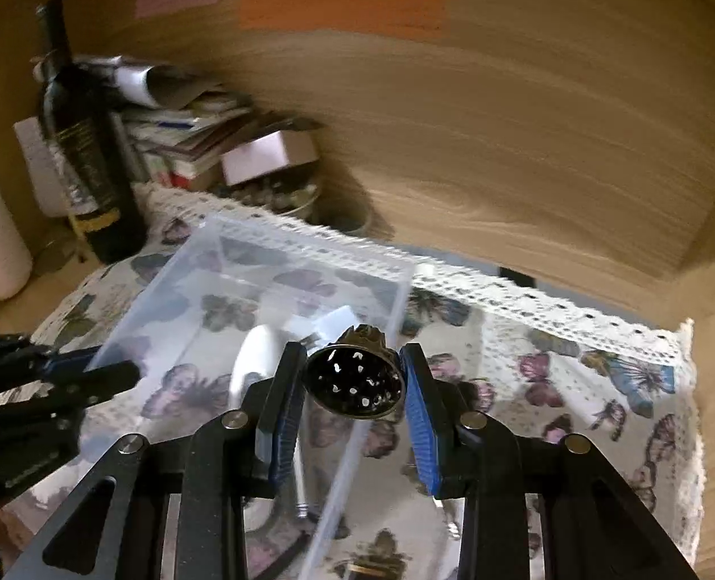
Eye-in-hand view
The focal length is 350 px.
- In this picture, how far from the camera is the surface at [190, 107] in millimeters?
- 294 mm.
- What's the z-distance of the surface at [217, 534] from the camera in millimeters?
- 45 mm.
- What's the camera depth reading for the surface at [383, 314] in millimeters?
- 284 mm.
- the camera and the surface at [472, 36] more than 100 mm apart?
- Yes.
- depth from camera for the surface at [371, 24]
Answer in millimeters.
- 244 mm.
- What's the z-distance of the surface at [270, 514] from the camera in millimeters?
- 180 mm.
